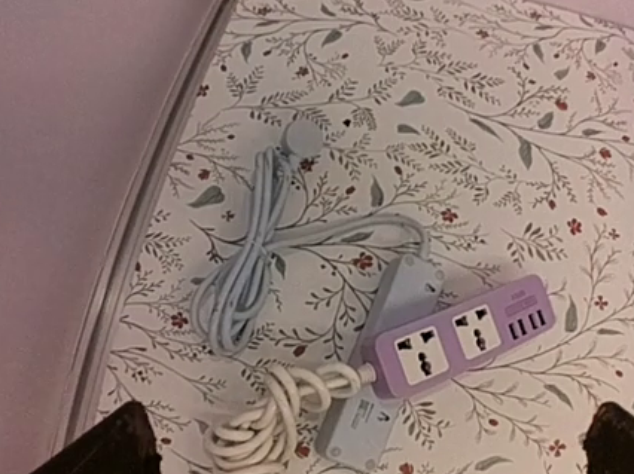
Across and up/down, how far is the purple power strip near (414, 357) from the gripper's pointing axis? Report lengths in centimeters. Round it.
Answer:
Shift 3 centimeters to the right and 17 centimeters down.
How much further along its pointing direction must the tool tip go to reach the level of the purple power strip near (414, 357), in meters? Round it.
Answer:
0.19 meters along the approach axis.
